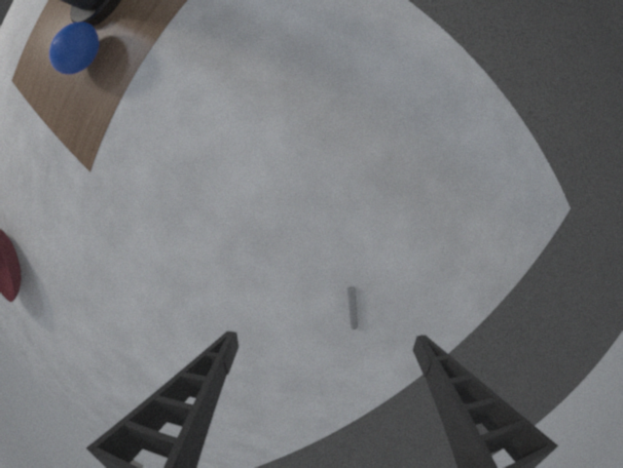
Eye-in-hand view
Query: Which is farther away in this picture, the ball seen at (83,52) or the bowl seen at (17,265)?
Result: bowl
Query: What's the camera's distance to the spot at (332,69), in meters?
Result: 0.189
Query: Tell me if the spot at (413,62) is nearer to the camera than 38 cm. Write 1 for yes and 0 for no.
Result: 1
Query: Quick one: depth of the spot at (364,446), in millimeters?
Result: 1719
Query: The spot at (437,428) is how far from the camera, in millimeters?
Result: 1659
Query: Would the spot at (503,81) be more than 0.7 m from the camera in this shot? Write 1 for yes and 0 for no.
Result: 1
